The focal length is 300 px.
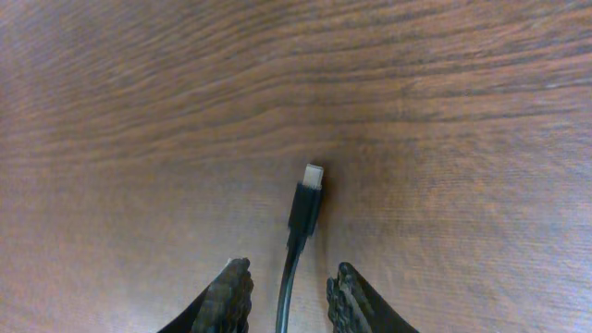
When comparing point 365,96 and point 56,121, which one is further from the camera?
point 56,121

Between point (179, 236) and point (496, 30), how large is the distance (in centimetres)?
15.9

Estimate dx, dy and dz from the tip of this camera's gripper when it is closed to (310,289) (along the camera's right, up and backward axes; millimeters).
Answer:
(7, -17, -32)

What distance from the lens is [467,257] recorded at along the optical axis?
9.5 centimetres

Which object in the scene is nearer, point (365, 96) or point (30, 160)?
point (365, 96)

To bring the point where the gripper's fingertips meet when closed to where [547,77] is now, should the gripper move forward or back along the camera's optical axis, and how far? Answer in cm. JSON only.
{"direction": "back", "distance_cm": 1.7}

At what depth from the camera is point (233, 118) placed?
12.8cm

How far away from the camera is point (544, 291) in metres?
0.087

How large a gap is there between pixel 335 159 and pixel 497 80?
0.054 meters

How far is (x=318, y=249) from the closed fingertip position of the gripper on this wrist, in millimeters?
28

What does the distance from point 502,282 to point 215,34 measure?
137 mm

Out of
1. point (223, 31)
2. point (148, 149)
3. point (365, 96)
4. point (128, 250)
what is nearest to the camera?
point (365, 96)

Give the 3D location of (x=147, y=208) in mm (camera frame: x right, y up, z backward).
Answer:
(-83, -24, -169)

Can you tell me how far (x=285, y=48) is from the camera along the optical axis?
0.364 ft

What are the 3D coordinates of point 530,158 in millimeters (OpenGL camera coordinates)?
(66, 2, -82)

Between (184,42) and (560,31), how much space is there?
0.131 meters

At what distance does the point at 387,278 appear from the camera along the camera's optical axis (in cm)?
10.9

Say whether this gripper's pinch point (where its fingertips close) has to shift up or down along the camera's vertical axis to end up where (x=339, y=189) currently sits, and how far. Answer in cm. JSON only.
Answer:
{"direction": "up", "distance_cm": 2.6}

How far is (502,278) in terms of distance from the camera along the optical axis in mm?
91

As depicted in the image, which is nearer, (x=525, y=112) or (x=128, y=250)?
(x=525, y=112)

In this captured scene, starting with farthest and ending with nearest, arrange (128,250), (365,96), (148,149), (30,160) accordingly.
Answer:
1. (30,160)
2. (128,250)
3. (148,149)
4. (365,96)

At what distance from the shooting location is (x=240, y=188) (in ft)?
0.439

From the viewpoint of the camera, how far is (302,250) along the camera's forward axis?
0.118 metres

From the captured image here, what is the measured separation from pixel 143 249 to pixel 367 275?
0.135 metres

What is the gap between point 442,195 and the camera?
95 millimetres

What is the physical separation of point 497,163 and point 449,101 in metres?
0.023

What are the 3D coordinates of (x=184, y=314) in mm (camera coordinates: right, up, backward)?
(-22, -30, -60)
